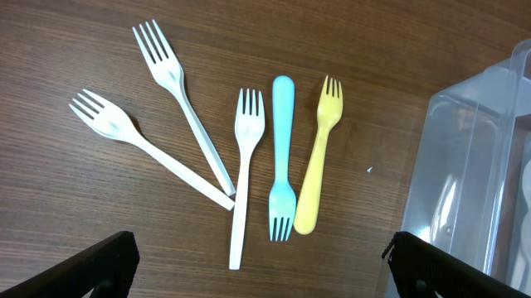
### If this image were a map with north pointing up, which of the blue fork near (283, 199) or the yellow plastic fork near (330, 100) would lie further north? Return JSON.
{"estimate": "the yellow plastic fork"}

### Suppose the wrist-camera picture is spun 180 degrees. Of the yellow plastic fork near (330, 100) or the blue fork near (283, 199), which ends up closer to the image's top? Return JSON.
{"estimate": "the blue fork"}

